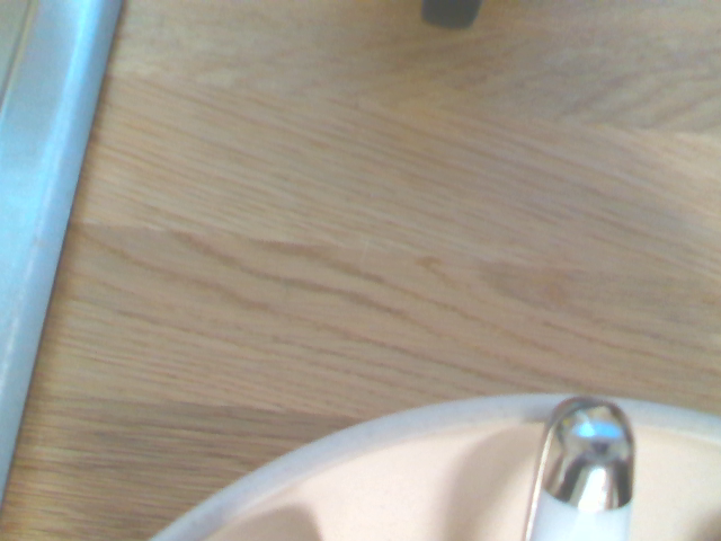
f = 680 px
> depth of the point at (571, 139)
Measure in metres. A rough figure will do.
approximately 0.22 meters
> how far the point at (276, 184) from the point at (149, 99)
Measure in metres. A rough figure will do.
approximately 0.05 meters
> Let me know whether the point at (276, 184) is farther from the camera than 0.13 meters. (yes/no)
yes
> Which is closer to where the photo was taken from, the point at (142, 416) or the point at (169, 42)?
the point at (142, 416)
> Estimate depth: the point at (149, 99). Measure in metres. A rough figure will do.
approximately 0.22 meters
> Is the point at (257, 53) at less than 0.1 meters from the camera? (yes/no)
no
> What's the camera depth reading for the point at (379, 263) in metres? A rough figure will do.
approximately 0.20 meters
